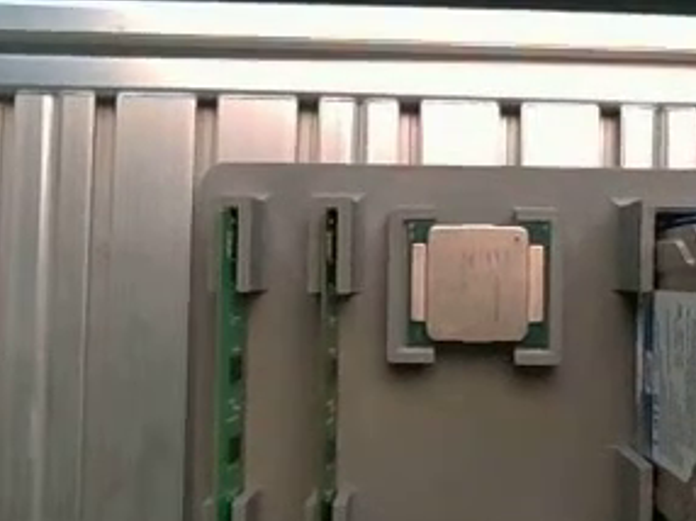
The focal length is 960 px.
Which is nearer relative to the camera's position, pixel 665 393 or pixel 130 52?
pixel 665 393

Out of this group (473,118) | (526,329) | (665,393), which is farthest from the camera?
(473,118)

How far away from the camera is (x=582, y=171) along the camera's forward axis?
366mm

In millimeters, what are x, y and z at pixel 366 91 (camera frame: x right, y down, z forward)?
(8, -67, 381)

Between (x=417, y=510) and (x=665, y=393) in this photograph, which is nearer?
(x=665, y=393)

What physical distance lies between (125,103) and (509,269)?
165 mm

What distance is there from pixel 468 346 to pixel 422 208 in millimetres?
56

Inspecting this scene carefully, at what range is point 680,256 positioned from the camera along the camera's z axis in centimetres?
29.8

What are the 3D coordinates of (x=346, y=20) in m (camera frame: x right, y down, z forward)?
(0.000, -0.095, 0.381)

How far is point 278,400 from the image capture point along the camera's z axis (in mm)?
373

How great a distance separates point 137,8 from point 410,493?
0.715 feet

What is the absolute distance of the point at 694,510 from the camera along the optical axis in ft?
0.91

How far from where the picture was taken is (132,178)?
1.271 feet

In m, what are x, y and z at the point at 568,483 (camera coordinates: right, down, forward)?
(0.085, 0.086, 0.364)

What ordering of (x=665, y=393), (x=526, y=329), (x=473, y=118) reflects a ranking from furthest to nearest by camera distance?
1. (x=473, y=118)
2. (x=526, y=329)
3. (x=665, y=393)

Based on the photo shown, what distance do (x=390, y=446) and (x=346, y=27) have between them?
165 millimetres

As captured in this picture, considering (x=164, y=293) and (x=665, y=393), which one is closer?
(x=665, y=393)

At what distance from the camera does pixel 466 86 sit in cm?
37.8

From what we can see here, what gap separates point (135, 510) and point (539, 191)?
199mm

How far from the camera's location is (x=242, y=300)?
36.7 cm

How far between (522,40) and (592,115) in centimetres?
4.1

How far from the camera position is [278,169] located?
37.7 centimetres

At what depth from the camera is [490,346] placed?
14.41 inches
